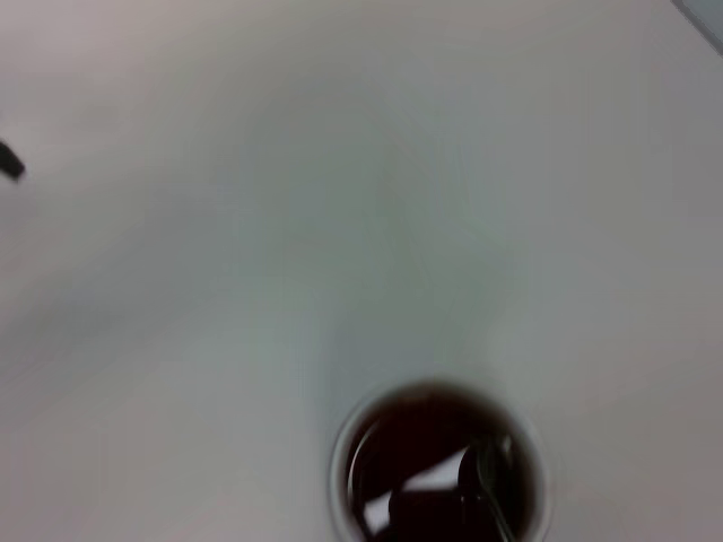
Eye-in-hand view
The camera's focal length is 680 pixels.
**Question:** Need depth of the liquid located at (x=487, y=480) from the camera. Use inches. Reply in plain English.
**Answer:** Roughly 12.7 inches.

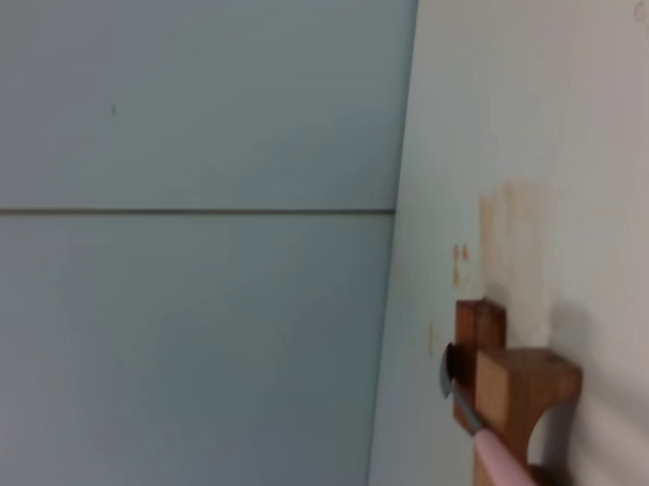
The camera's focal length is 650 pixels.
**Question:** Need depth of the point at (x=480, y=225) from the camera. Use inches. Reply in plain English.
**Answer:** Roughly 13.5 inches.

